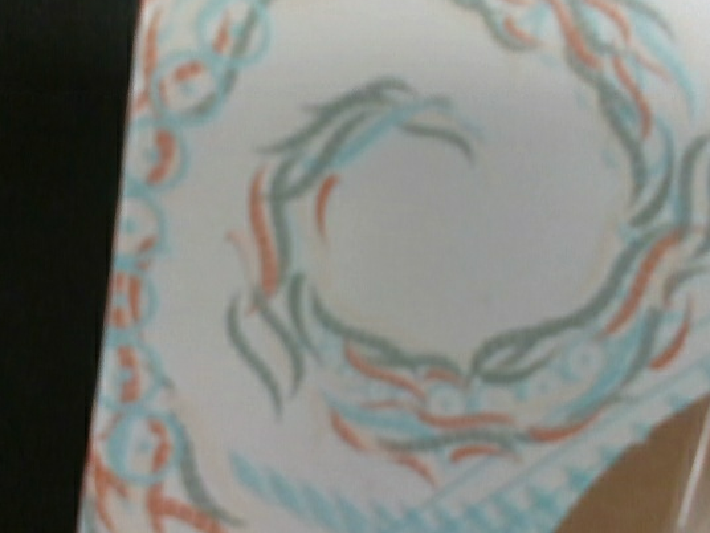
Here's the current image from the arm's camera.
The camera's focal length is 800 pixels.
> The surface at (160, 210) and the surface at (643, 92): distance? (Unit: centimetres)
4.0 centimeters.
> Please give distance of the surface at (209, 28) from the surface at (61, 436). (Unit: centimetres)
12.0 centimeters.
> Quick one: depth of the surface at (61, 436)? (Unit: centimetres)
16.2 centimeters.
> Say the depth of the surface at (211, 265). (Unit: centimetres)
6.6 centimeters.
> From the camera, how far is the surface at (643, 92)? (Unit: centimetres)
6.5 centimeters.
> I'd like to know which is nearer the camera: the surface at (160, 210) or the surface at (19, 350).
The surface at (160, 210).
